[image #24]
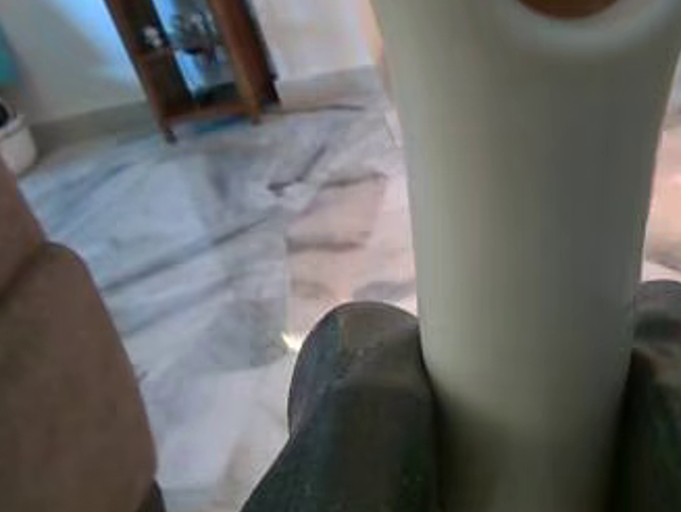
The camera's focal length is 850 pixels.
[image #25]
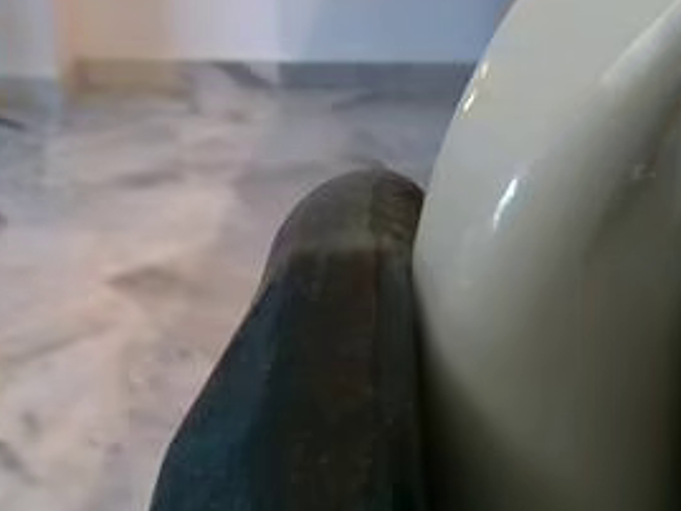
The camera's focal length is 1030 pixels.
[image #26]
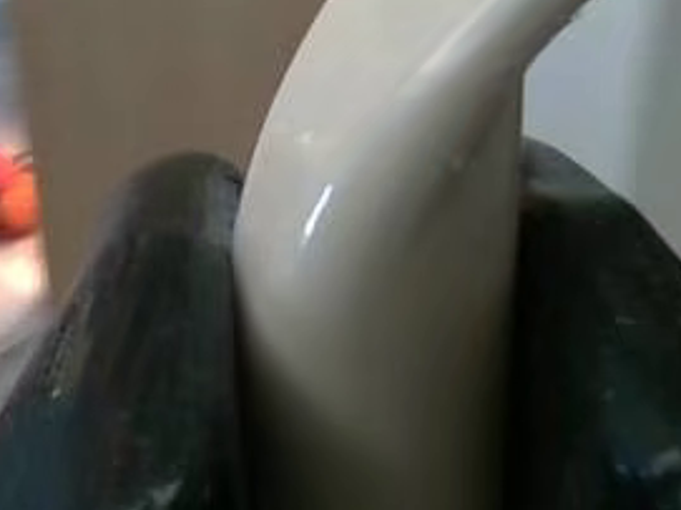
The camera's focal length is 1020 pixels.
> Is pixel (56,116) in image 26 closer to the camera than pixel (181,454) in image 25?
No.
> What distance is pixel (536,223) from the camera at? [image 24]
6.6 centimeters.
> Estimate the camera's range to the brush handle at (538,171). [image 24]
6.4 centimeters.
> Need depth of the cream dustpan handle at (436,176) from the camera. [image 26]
6.0 centimeters.
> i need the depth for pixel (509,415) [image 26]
7.1 centimeters.
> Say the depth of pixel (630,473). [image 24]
7.5 centimeters.
